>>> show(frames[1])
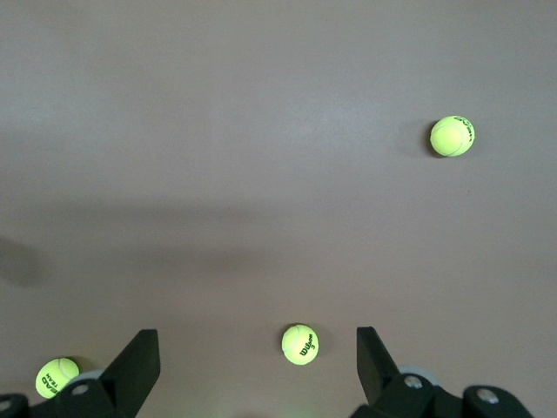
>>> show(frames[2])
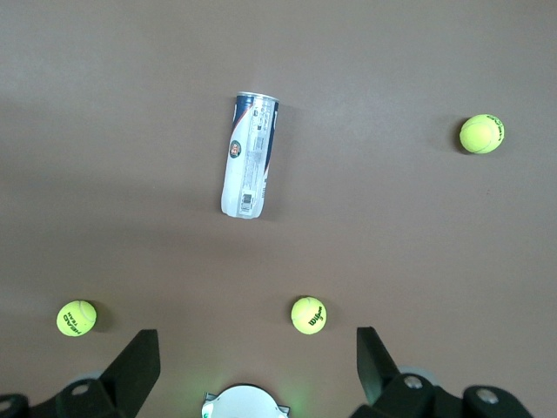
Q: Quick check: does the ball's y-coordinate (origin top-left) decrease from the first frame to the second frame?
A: yes
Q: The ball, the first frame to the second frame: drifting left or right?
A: right
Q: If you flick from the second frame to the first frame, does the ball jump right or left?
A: left
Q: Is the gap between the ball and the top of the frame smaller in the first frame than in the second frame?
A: no
